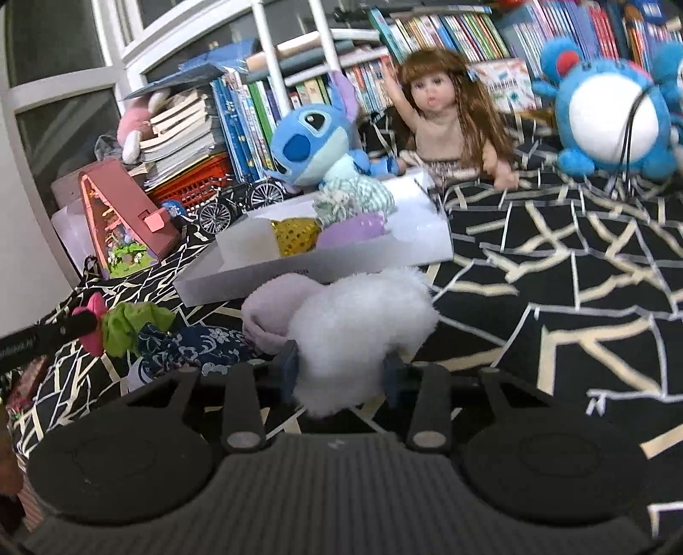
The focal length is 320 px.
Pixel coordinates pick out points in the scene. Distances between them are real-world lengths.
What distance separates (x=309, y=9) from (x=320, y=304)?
2.919 feet

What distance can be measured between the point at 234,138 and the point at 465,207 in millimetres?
456

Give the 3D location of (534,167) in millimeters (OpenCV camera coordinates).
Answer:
(310, -166, 413)

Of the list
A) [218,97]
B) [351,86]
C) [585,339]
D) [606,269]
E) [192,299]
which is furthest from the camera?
[218,97]

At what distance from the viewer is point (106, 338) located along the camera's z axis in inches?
8.32

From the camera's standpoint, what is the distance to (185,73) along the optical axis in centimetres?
47.4

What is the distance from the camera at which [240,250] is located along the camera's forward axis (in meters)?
0.325

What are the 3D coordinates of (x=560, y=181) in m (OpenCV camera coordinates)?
(0.314, -0.129, 0.356)

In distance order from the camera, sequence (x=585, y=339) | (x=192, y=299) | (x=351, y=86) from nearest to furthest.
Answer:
(x=585, y=339), (x=192, y=299), (x=351, y=86)

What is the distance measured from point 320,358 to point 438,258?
17.4cm

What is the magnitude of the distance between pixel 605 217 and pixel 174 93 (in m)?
0.783

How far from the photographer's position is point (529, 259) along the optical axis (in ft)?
0.788

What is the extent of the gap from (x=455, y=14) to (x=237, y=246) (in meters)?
0.586

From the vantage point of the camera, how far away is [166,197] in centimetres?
62.9

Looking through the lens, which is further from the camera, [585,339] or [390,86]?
[390,86]

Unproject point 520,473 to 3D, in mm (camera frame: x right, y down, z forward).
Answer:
(33, 36, 42)

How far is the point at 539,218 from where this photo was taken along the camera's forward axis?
291 millimetres

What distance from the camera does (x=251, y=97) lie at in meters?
0.537

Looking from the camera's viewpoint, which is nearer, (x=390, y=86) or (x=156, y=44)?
(x=390, y=86)

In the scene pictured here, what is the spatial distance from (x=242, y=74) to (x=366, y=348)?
0.600 metres

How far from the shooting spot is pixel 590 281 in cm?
19.1

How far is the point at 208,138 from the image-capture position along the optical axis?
0.546 meters

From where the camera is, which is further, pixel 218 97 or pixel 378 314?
pixel 218 97
